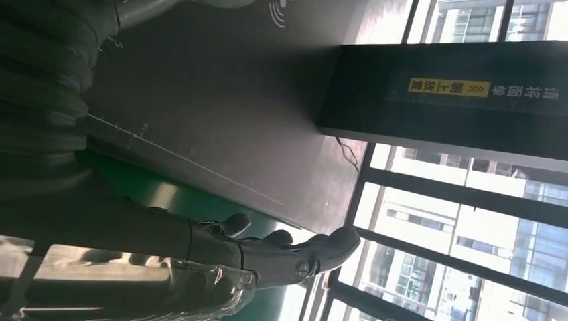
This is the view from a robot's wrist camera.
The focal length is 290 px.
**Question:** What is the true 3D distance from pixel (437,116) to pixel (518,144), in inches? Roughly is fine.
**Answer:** Straight line: 3in.

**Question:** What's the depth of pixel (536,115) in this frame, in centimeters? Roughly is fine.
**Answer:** Pixel (536,115) sits about 30cm away.

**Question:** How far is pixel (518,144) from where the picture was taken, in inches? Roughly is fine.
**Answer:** 12in.

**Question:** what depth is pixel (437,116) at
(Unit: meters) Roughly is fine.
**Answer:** Estimated at 0.35m.

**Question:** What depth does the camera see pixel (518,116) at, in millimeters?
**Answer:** Approximately 310mm.

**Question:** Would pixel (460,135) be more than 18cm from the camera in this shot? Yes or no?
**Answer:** Yes.

